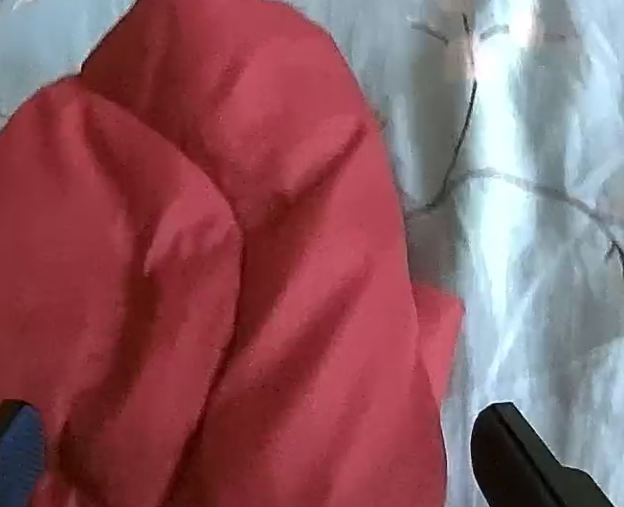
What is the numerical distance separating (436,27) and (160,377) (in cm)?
20.9

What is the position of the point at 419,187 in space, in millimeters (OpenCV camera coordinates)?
(40, -25, 217)

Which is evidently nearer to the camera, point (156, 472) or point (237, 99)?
point (156, 472)

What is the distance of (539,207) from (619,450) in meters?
0.087

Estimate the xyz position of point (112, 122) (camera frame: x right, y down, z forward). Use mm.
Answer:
(-53, -35, 149)

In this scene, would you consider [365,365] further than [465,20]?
No

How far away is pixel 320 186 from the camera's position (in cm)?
13.0

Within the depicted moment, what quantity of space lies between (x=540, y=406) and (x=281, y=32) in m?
0.130

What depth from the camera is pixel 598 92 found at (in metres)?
0.200

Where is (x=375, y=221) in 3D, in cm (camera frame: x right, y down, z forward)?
(1.4, -0.7, 13.2)

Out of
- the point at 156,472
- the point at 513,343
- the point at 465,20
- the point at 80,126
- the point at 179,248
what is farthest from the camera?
the point at 465,20

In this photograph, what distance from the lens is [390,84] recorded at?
0.249 meters

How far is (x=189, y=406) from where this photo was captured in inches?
4.30

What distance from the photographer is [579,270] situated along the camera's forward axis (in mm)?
177

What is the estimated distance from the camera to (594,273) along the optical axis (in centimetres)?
17.3

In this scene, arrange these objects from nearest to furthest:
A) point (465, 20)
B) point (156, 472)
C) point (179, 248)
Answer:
1. point (156, 472)
2. point (179, 248)
3. point (465, 20)

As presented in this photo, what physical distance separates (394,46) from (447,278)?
122 mm

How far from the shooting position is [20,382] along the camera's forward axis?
0.121 m

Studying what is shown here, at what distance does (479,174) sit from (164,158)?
116 mm

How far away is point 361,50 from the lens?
0.877 ft

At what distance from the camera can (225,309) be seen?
118mm

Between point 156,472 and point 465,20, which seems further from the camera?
point 465,20

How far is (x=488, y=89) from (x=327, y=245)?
131 millimetres
